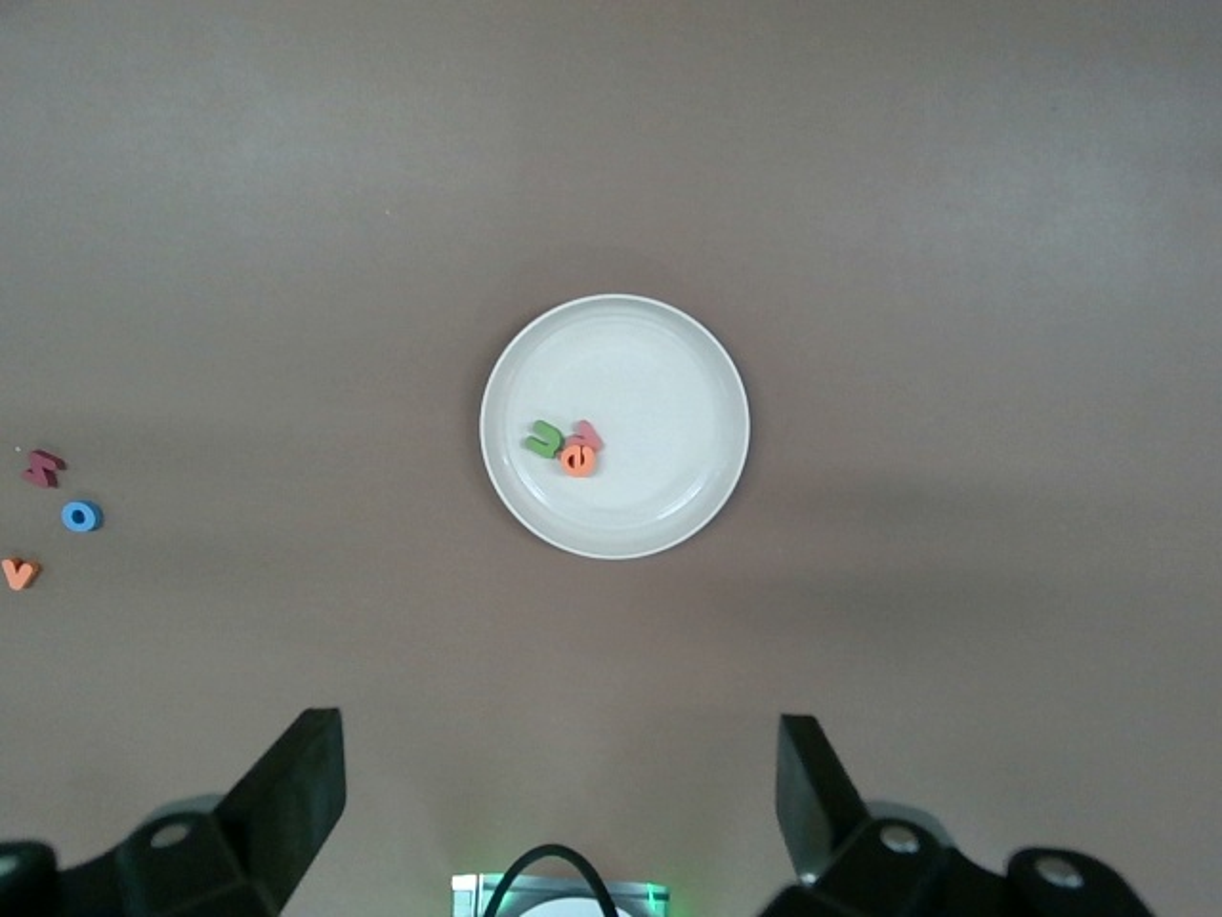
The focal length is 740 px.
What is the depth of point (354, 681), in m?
0.617
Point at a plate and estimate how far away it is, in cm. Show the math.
Pixel: (625, 363)
Edge pixels: (520, 332), (708, 520)
Apparent size = √((708 - 520)² + (520 - 332)²) = 266 px
Actual size ≈ 19.8 cm
Distance = focal length · actual size / apparent size = 740 · 19.8 / 266 = 55.1 cm
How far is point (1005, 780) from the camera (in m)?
0.645
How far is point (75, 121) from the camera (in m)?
0.511
